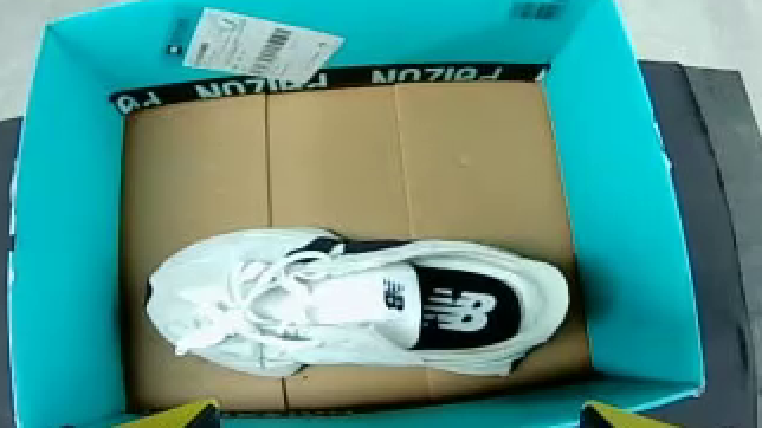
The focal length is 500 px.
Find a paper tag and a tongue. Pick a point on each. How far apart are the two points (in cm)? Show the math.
Paper tag: pixel (237, 43), depth ≈ 33.6 cm
Tongue: pixel (379, 299), depth ≈ 30.1 cm
Gap in the image plane ≈ 21.0 cm
Depth gap = 33.6 − 30.1 = 3.5 cm
Straight-line distance = √(gap in the image plane² + depth gap²) = √(21.0² + 3.5²) = 21.3 cm
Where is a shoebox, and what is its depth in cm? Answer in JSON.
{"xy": [474, 107], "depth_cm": 43.4}
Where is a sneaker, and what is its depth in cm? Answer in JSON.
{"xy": [268, 303], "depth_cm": 30.1}
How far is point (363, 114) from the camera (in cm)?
42.5
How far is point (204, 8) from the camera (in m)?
0.290
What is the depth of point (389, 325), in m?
0.295
